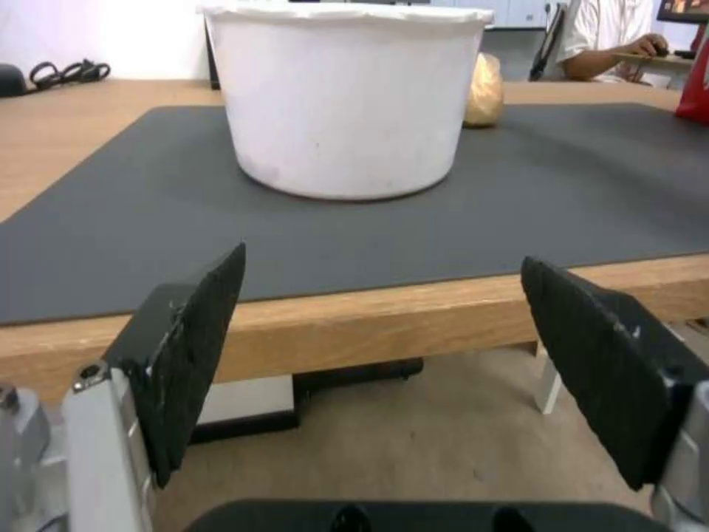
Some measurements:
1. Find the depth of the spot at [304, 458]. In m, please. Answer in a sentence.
Its depth is about 1.032 m.
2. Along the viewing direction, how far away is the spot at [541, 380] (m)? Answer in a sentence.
It's about 1.188 m away.
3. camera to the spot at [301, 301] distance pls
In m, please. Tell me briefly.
Somewhere near 0.178 m.
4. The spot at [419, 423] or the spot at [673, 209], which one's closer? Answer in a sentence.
That would be the spot at [673, 209].
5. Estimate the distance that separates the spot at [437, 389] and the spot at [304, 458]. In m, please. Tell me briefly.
0.476 m
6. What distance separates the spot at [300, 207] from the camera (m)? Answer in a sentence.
It's 0.256 m away.
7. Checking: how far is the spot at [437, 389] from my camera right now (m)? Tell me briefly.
Maybe 1.218 m.
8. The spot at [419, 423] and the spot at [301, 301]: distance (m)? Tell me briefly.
1.039 m
